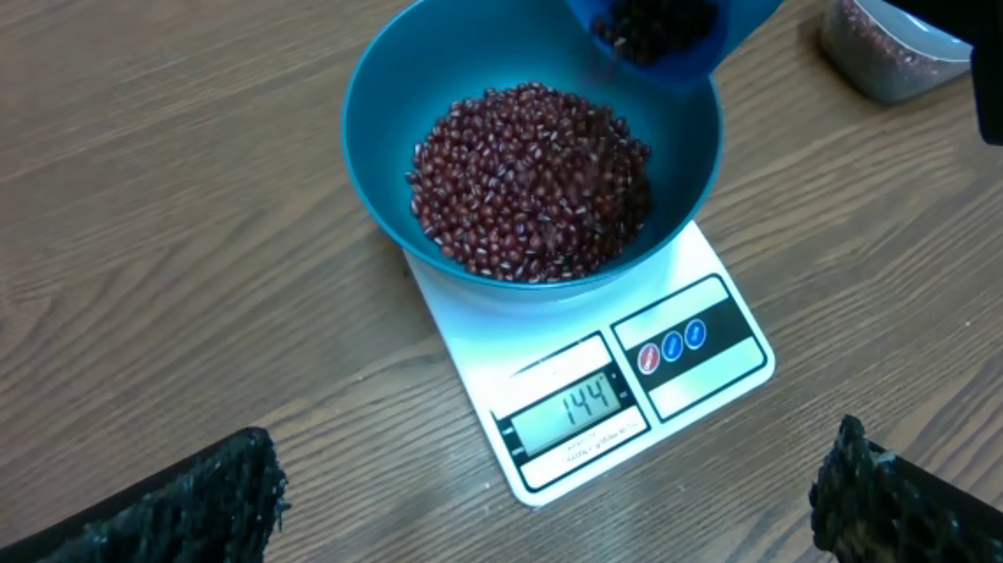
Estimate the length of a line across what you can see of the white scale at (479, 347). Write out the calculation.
Real span: about 15.0 cm
Edges: (465, 385), (721, 262)
Span in pixels = sqrt((721 - 465)^2 + (385 - 262)^2) = 284 px
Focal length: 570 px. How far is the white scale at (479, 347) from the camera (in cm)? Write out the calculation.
Depth = focal length * real span / span in pixels = 570 * 15.0 / 284 = 30.1 cm
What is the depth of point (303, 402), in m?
0.30
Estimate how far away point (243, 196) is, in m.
0.34
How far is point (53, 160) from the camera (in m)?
0.35
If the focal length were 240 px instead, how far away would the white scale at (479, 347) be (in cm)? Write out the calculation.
Depth = focal length * real span / span in pixels = 240 * 15.0 / 284 = 12.7 cm
